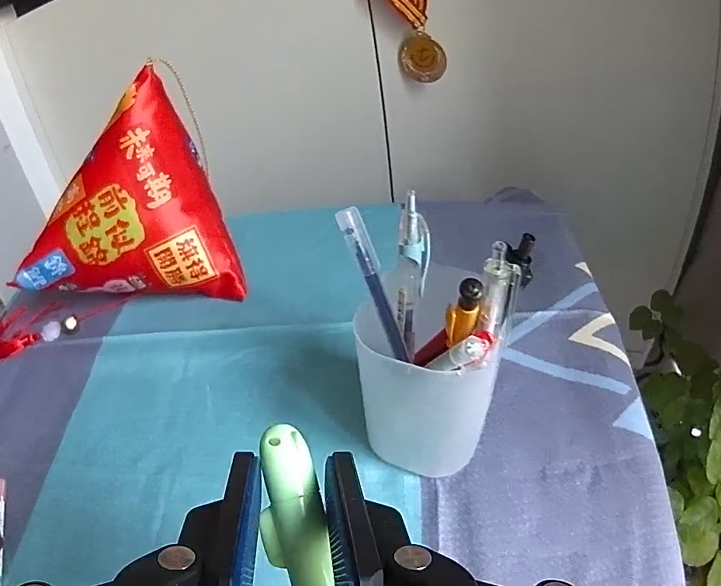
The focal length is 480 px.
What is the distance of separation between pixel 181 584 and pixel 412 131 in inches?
24.88

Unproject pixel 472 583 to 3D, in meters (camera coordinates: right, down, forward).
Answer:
(0.021, 0.048, 0.069)

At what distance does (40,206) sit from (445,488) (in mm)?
714

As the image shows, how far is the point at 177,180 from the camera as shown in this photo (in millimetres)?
346

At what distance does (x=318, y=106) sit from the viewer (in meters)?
0.606

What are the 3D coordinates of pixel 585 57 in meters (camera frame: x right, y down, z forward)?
(0.309, -0.317, 0.536)

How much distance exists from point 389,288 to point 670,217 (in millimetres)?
687

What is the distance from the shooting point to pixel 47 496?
0.245 metres

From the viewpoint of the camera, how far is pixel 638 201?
0.665m

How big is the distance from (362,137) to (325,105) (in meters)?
0.067

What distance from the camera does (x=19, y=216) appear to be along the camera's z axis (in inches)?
25.03

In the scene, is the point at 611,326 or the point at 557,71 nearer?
the point at 611,326

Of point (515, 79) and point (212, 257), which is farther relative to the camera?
point (515, 79)

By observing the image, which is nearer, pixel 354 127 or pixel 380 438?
pixel 380 438

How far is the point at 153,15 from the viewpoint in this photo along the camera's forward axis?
0.510m

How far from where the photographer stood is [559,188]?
0.667 meters

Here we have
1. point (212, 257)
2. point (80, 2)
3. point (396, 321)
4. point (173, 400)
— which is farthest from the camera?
point (80, 2)

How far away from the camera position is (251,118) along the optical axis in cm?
61.5

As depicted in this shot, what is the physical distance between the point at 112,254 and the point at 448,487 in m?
0.293

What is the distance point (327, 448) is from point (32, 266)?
0.282 metres

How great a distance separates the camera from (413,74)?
564 mm

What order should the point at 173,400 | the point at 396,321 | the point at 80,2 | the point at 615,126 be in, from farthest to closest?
the point at 615,126, the point at 80,2, the point at 173,400, the point at 396,321

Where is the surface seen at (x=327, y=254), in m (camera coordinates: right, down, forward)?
(-0.029, -0.033, 0.419)
